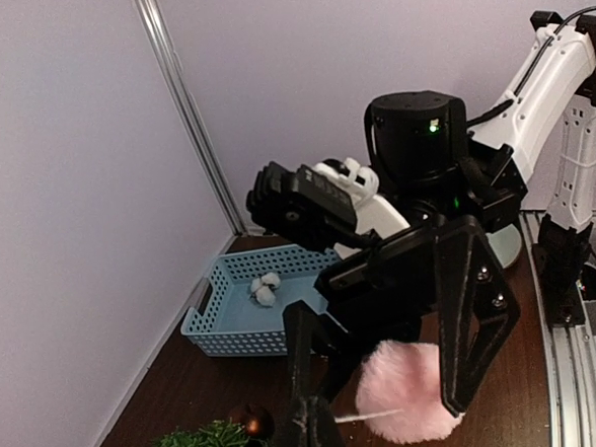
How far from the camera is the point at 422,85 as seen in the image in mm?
589

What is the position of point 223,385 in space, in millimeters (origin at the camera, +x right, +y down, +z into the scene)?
(-130, 277, 532)

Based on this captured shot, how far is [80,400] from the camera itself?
1.574ft

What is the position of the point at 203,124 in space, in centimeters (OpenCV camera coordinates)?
(-23.7, -24.9, 80.8)

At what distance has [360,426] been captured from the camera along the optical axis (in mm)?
411

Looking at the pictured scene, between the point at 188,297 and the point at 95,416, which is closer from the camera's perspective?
the point at 95,416

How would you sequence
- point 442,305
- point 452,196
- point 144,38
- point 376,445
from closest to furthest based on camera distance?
point 442,305 → point 452,196 → point 376,445 → point 144,38

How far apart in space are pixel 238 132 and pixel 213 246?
30.2 centimetres

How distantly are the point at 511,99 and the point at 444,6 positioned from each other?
1.152ft

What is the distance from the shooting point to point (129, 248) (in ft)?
2.071

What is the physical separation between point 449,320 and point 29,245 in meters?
0.590

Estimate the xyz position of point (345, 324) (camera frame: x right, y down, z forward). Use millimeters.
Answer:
(32, 69, 224)

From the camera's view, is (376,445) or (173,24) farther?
(173,24)

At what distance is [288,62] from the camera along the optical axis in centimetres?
65.2

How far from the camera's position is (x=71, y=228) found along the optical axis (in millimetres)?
516

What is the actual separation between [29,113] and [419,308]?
0.628 meters

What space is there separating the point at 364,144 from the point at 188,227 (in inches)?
17.78

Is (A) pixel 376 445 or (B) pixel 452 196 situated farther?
(A) pixel 376 445

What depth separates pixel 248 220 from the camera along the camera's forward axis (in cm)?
94.7

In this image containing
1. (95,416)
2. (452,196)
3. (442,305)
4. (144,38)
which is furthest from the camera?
(144,38)

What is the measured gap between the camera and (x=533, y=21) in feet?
0.924

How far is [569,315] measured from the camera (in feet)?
1.351

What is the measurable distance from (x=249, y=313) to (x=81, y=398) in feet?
1.231
